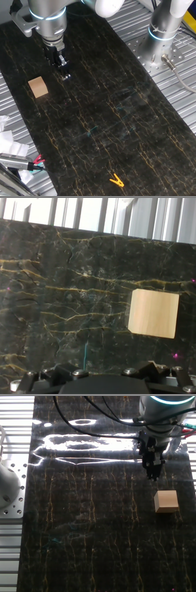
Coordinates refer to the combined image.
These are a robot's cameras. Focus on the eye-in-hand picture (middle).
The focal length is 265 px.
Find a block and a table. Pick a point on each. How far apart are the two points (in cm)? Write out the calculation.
Block: at (154, 313), depth: about 36.4 cm
Table: at (24, 288), depth: about 41.7 cm
Offset across the image: about 19.6 cm
Depth offset = 41.7 - 36.4 = 5.3 cm
Total distance = sqrt(offset across the image^2 + depth offset^2) = sqrt(19.6^2 + 5.3^2) = 20.3 cm
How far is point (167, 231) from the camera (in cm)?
43.0
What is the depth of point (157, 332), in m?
0.361
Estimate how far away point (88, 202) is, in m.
0.428
